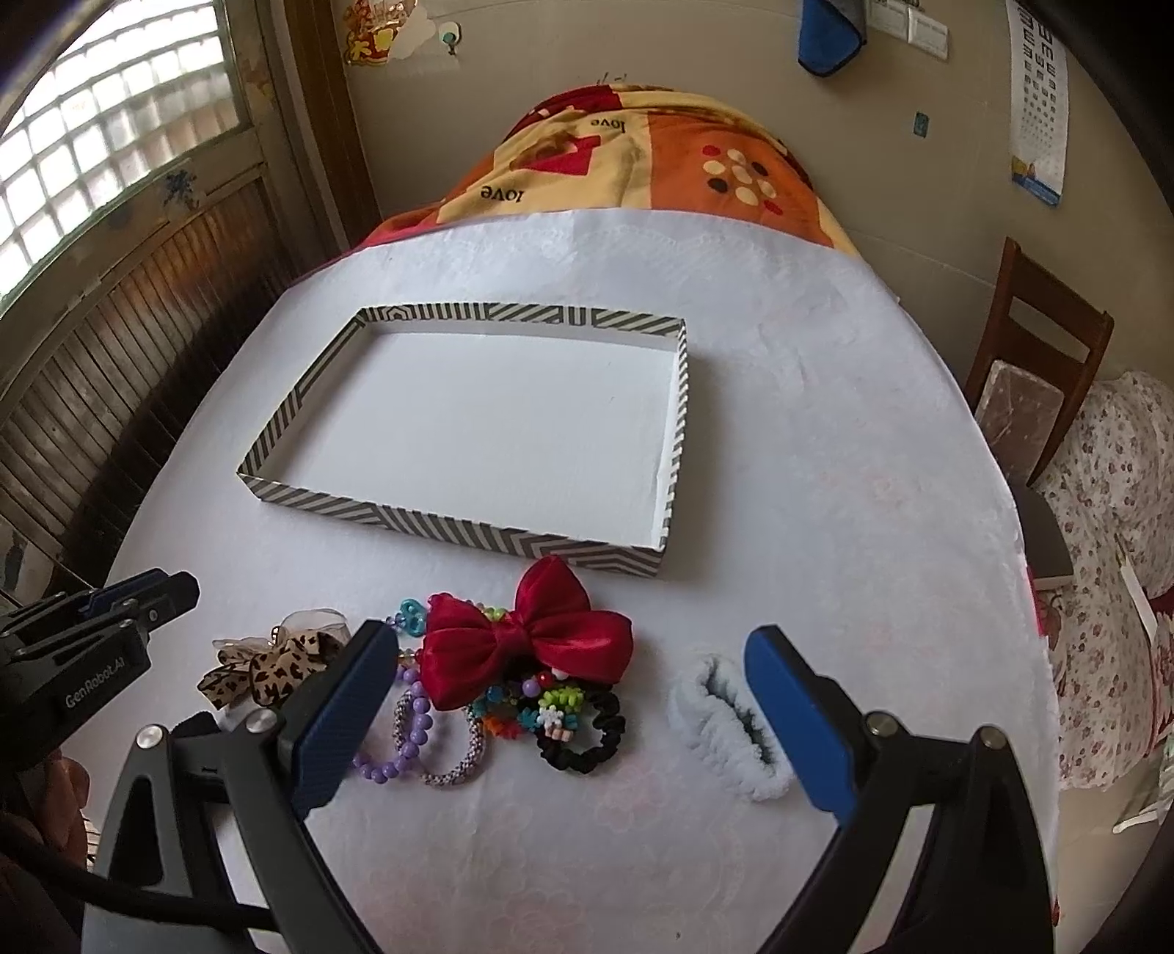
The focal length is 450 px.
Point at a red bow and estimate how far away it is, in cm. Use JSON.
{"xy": [552, 624], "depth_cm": 22.6}
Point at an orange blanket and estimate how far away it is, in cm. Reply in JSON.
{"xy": [593, 147], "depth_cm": 49.3}
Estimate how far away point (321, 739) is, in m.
0.07
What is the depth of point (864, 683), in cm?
21.3
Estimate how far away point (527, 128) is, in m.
0.52
